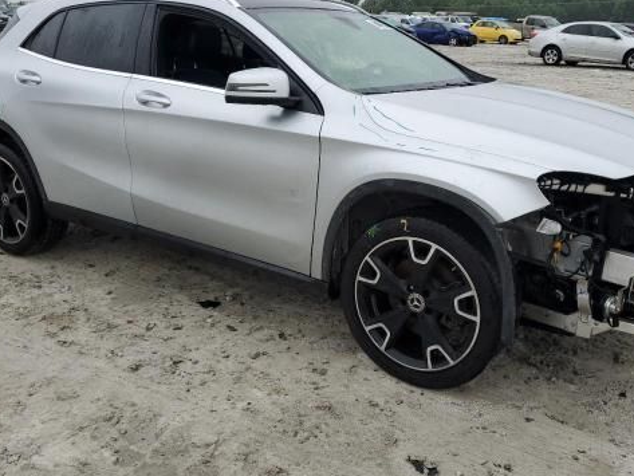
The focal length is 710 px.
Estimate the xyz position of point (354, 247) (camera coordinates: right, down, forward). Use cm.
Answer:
(17, 4, 329)

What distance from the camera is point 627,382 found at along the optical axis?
3.35 metres

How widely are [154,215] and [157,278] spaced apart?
0.71 m

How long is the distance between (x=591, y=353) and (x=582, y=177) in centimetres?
122

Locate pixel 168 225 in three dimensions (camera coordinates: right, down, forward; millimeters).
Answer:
(-819, -67, 3938)

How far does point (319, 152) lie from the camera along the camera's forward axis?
3.25 meters

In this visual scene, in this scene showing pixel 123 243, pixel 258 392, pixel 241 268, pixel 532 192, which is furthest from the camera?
pixel 123 243

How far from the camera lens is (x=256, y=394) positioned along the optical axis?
3.23 meters

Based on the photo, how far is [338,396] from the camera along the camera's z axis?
3221mm

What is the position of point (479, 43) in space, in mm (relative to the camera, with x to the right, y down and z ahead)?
(9167, -10985, 39944)

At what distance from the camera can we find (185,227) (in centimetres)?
385

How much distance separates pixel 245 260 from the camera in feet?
12.1

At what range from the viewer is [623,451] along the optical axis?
2.86 meters

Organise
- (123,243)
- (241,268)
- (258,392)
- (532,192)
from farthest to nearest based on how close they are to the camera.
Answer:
(123,243)
(241,268)
(258,392)
(532,192)

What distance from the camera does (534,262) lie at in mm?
2891

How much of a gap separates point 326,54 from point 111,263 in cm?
219

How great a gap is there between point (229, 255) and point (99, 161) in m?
1.04

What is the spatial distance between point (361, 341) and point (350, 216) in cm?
60

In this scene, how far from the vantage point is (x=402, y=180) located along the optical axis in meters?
3.03

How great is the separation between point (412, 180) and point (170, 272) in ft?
7.14

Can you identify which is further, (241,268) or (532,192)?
(241,268)

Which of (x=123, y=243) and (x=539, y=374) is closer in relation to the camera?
(x=539, y=374)

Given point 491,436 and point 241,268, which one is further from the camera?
point 241,268
